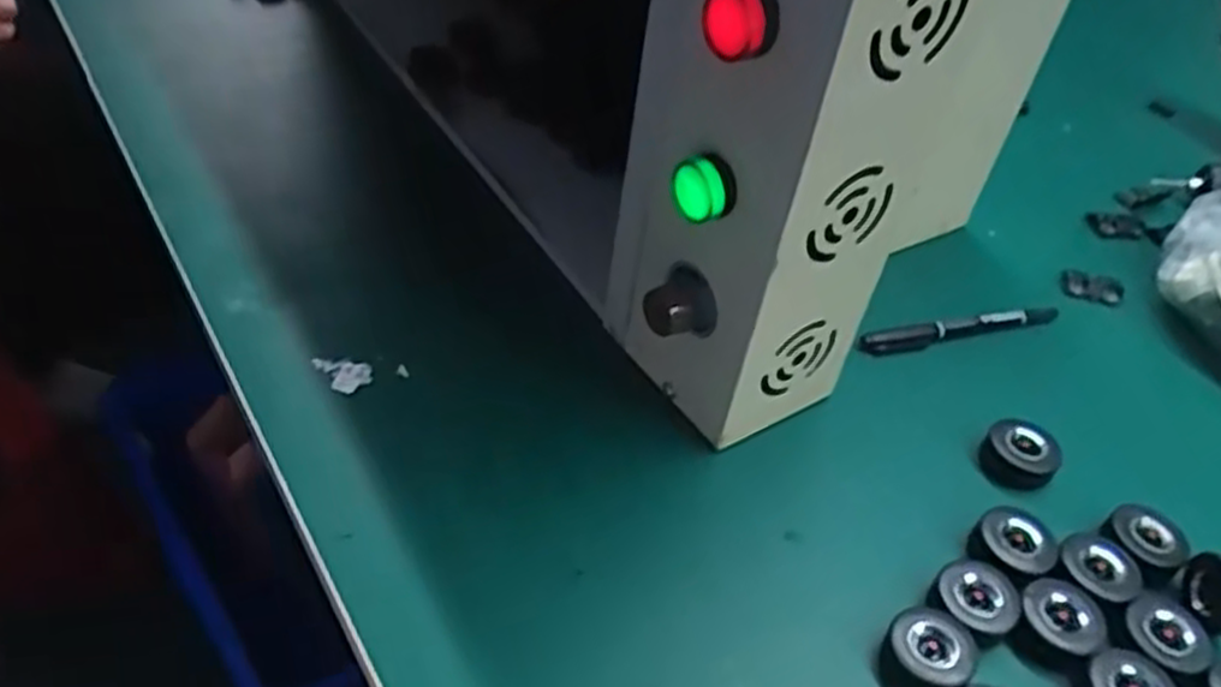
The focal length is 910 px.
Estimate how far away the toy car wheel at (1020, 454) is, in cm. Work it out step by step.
Edge pixels: (978, 454), (1062, 454)
Real size across the line of sight ≈ 4.5 cm
Size in the image = 1062 - 978 = 84 px
Depth = focal length × real size / size in the image = 910 × 4.5 / 84 = 48.8 cm
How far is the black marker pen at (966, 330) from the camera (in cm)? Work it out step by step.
Edge pixels: (859, 347), (1057, 312)
Real size across the line of sight ≈ 12.5 cm
Size in the image = √((1057 - 859)² + (347 - 312)²) = 201 px
Depth = focal length × real size / size in the image = 910 × 12.5 / 201 = 56.6 cm
